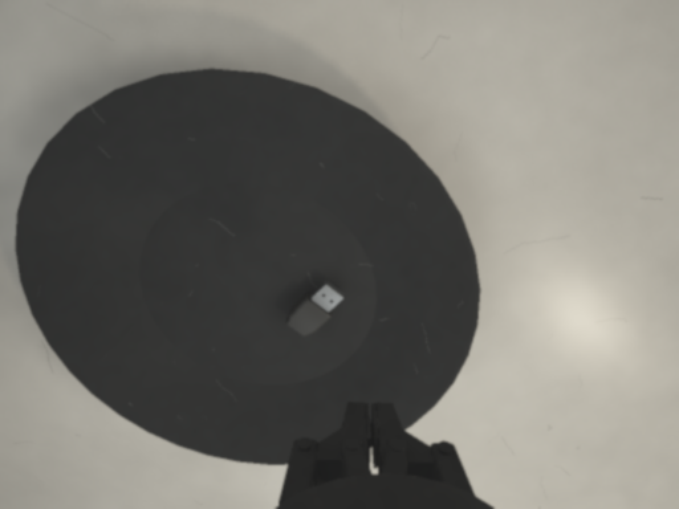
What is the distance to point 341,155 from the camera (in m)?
0.16

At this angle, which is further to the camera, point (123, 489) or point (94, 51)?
point (123, 489)

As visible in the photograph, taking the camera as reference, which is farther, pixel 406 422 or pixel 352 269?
pixel 406 422

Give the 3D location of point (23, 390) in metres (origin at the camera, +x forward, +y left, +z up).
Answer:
(0.251, 0.208, -0.090)

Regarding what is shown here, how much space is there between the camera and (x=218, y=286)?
0.20 metres

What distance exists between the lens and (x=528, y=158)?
0.17m

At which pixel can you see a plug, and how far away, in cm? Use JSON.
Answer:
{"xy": [313, 309], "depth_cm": 19.4}

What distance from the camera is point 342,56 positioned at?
6.05 inches

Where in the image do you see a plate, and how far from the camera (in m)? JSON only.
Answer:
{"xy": [223, 252], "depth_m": 0.192}

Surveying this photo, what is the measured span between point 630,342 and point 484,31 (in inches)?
7.12

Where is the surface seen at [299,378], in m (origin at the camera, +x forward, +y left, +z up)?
(0.228, 0.024, -0.074)

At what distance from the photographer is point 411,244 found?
0.574 ft

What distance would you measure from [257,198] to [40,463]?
0.925ft

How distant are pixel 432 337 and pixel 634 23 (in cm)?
15.3

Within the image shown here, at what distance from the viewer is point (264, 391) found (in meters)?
0.23

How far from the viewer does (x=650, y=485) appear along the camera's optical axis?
0.859ft

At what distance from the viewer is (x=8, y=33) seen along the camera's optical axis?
0.16m

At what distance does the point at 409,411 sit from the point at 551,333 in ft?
0.29

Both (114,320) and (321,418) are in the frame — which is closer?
(114,320)
